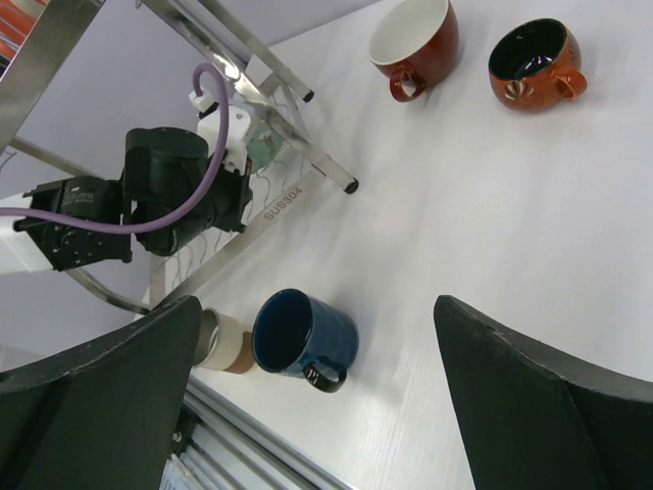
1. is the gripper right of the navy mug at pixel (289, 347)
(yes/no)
yes
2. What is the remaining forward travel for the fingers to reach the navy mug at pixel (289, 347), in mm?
about 132 mm
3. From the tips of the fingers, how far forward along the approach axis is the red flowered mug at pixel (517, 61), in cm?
about 34.4 cm
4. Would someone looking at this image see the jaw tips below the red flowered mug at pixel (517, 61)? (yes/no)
yes
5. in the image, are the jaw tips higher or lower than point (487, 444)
higher
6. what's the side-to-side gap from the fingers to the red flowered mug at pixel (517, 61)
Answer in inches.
right 8.3 in
